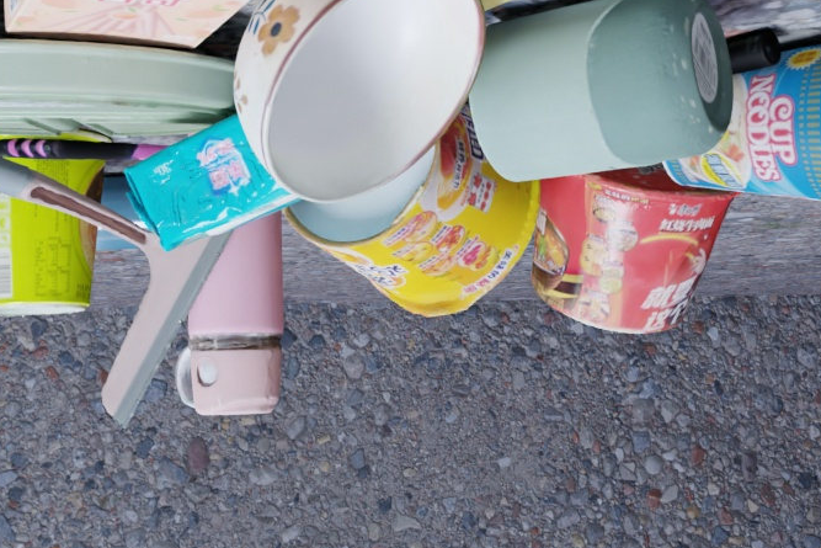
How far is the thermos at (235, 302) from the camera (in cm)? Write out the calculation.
Edges: (251, 220), (243, 416)
Actual size across the view ≈ 13.7 cm
Size in pixels = √((251 − 243)² + (416 − 220)²) = 196 px
Focal length ≈ 1130 px
Depth = focal length × actual size / size in pixels = 1130 × 13.7 / 196 = 79.0 cm
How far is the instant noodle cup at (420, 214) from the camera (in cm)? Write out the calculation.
Edges: (284, 214), (539, 183)
Actual size across the view ≈ 15.2 cm
Size in pixels = √((539 − 284)² + (214 − 183)²) = 257 px
Depth = focal length × actual size / size in pixels = 1130 × 15.2 / 257 = 66.8 cm
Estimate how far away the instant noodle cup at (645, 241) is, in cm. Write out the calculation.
Edges: (540, 194), (736, 194)
Actual size across the view ≈ 13.1 cm
Size in pixels = 736 − 540 = 196 px
Depth = focal length × actual size / size in pixels = 1130 × 13.1 / 196 = 75.5 cm
